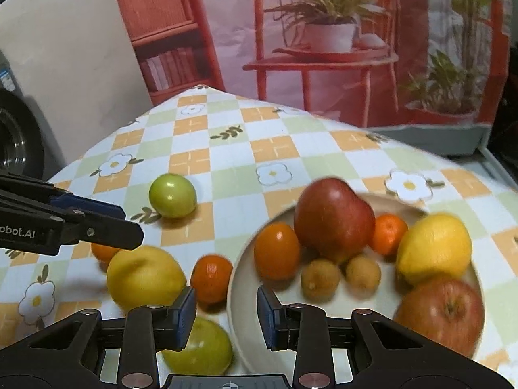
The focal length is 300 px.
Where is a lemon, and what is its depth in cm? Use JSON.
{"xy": [436, 246], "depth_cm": 16.9}
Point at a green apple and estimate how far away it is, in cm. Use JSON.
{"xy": [172, 193], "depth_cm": 28.9}
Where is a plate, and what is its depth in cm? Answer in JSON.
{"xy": [248, 341], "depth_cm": 19.2}
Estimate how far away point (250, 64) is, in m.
0.725
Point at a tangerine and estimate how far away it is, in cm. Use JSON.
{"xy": [277, 248], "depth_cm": 21.6}
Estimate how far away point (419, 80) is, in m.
0.718
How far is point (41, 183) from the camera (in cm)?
19.5
